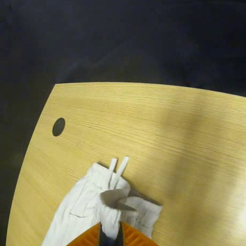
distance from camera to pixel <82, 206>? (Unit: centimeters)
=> I'd say 26.2 centimeters.
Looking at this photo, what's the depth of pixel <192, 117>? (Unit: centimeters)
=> Around 24.5 centimeters.
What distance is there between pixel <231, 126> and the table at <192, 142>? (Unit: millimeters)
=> Just about 63 millimeters.
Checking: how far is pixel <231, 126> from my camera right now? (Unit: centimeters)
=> Depth: 20.6 centimeters.
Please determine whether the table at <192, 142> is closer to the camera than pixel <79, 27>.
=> Yes.
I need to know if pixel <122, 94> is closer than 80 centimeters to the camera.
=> Yes.
